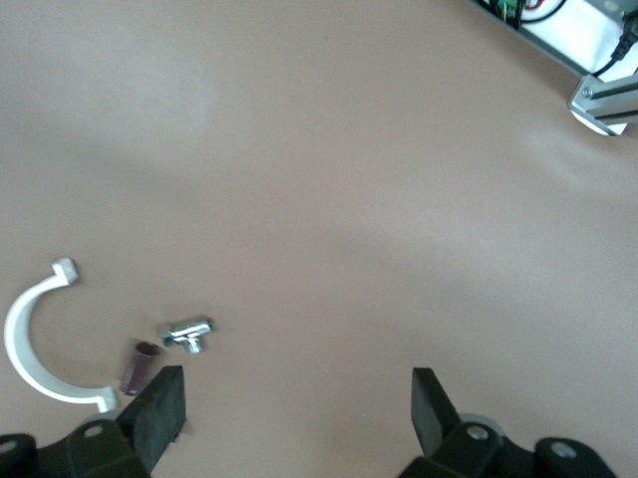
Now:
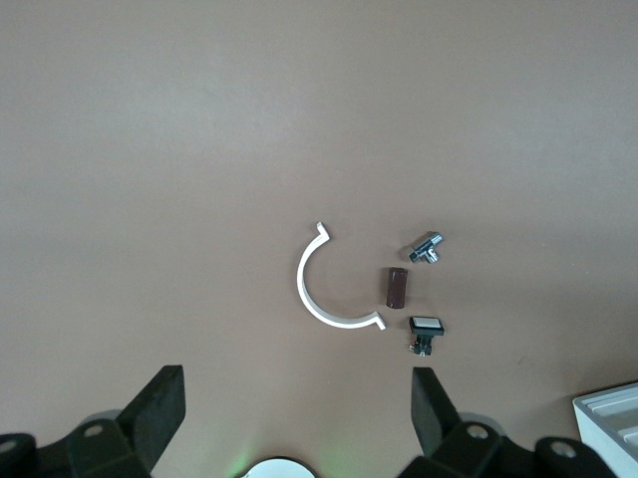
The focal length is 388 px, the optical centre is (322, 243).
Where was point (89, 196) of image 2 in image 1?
out of view
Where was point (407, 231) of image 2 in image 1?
[176, 306]
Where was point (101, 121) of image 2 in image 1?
out of view
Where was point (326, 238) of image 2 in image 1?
[67, 282]
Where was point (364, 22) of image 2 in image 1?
[199, 44]
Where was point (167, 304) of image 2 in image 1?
out of view
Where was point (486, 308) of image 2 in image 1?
[244, 421]
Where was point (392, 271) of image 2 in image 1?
[137, 348]
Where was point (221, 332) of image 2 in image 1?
out of view
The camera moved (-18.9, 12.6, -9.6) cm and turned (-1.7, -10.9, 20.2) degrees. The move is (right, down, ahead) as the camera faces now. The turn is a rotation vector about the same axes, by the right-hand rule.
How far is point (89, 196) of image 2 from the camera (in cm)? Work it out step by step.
Match in image 1: out of view, so can't triangulate
Depth by eye ≈ 62.1 cm
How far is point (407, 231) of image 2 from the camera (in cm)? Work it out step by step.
Match in image 1: (176, 306)
Lens distortion: small
Corrected for the turn = (176, 306) rotated by (1.7, 10.9, -20.2) degrees = (281, 324)
Shift in x = 281 − 407 = -126 px
Pixels from centre = 281 − 322 = -41 px
Depth = (focal length × move right − pixels from centre × move ahead) / shift = (388 × (-18.9) − (-41) × (-9.6)) / (-126) = (-7333.2 − 393.6) / (-126) = -7726.8 / (-126) = 61.3 cm
